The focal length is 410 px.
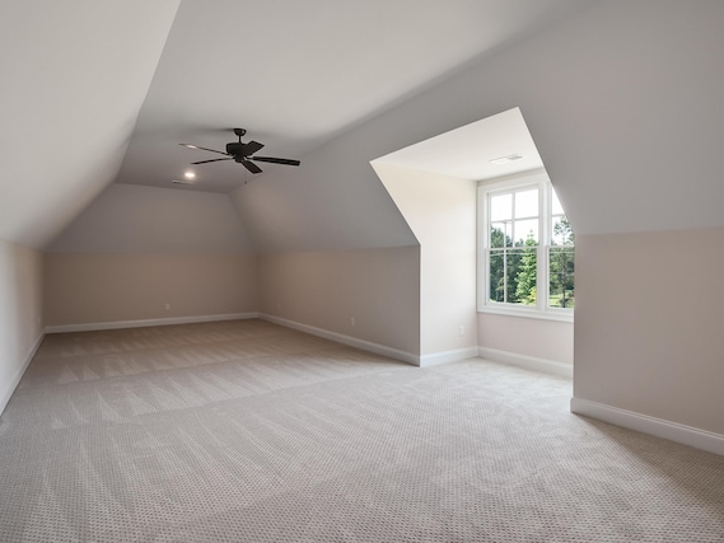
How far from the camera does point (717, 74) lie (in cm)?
224

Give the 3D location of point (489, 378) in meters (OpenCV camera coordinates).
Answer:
(1.43, 1.21, 4.69)

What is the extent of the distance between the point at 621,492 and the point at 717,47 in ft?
8.04

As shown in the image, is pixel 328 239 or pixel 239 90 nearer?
pixel 239 90

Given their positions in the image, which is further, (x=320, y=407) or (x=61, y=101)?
(x=320, y=407)

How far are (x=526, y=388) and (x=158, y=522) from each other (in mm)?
3530

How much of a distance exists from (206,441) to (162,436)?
375 millimetres

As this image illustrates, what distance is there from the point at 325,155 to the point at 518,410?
3.55 metres

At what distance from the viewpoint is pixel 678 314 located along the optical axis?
10.0 ft

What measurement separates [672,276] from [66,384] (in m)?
5.72

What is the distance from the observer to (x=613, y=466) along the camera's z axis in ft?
8.90

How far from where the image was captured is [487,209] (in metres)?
5.69

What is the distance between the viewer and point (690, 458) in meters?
2.82

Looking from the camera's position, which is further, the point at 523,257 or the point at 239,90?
the point at 523,257

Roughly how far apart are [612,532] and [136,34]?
3.49 metres

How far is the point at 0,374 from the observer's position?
11.9 ft

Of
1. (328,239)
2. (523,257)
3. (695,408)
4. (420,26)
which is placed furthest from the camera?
(328,239)

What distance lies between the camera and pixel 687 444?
9.86 ft

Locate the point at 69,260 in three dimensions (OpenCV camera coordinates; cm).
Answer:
(-549, -21, 765)

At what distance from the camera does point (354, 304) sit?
640cm

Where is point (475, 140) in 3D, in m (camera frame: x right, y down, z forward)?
(1.07, -1.24, 3.94)

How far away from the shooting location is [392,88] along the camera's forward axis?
3.41 m

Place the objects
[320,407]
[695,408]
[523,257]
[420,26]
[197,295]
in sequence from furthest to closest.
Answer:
[197,295] → [523,257] → [320,407] → [695,408] → [420,26]
